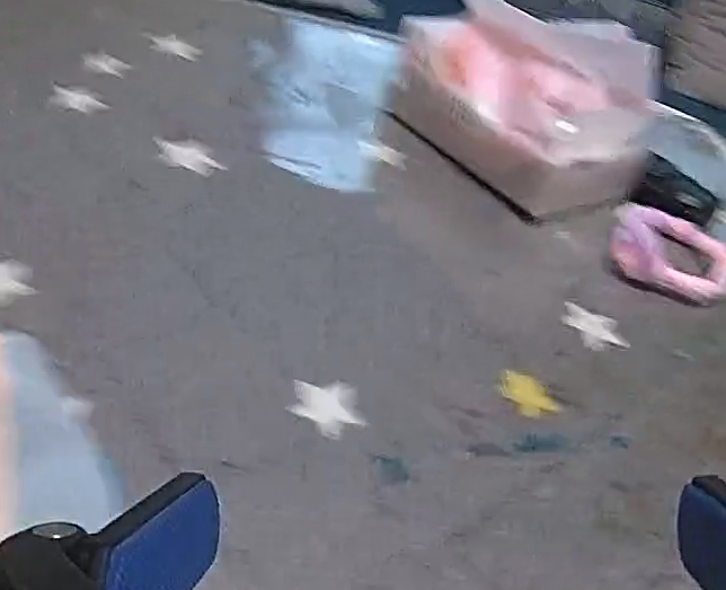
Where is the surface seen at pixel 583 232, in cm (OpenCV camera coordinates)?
(10.7, -3.0, 40.0)

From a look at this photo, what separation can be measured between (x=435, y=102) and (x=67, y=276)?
218 millimetres

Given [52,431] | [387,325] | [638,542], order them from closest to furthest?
[52,431] → [638,542] → [387,325]

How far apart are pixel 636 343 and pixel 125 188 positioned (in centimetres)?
22.3

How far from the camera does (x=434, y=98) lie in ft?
1.40

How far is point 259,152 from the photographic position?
389 millimetres

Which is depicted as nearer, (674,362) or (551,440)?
(551,440)

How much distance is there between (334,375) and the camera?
283mm

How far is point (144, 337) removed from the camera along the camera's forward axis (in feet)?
0.91

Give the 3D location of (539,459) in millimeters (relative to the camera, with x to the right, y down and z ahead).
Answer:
(58, 55, 271)

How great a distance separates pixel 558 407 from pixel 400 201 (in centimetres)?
13.3

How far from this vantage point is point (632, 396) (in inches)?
12.15

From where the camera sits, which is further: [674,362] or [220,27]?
[220,27]

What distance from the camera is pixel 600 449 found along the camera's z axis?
0.924 ft

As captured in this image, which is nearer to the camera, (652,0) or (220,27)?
(220,27)

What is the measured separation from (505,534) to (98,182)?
0.22 meters

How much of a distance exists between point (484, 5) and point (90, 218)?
0.778ft

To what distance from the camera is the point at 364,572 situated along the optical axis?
0.729 feet

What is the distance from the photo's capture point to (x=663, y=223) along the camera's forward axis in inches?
15.63

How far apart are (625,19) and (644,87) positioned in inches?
60.91

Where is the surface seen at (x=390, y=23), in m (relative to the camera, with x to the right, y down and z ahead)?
(0.045, -0.504, 1.506)

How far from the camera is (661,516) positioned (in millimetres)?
261

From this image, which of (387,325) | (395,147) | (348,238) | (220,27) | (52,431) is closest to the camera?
(52,431)
